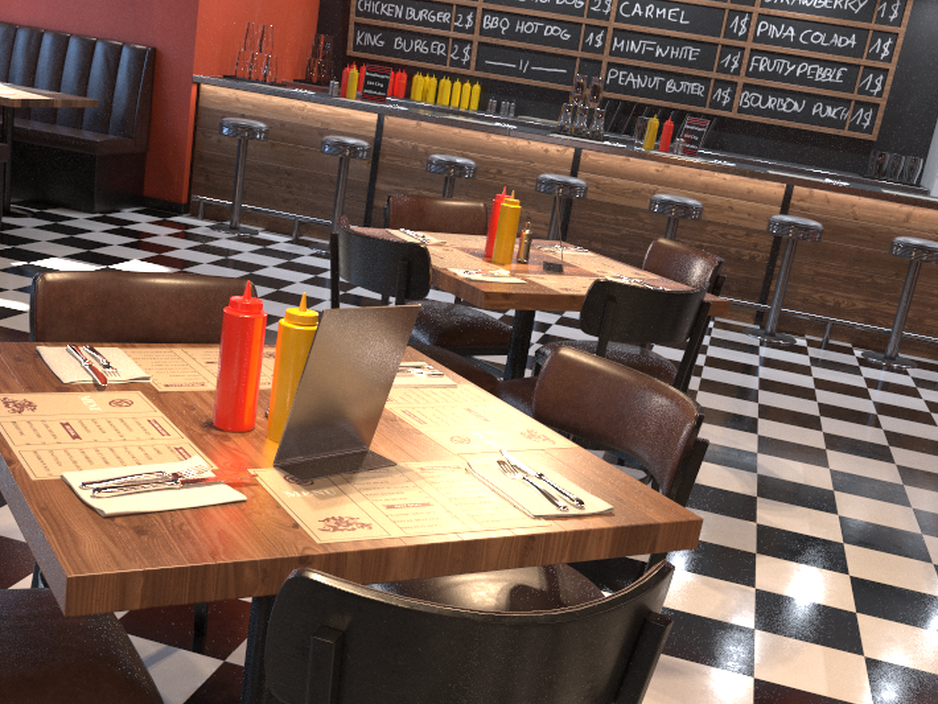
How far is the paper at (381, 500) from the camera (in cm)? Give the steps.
Opposite edges: (251, 471), (545, 523)
Actual span: about 43.0 cm
Apparent span = sqrt((545 - 251)^2 + (523 - 471)^2) = 299 px
Focal length: about 1170 px
Distance from the camera = focal length * actual span / apparent span = 1170 * 43.0 / 299 = 168.3 cm
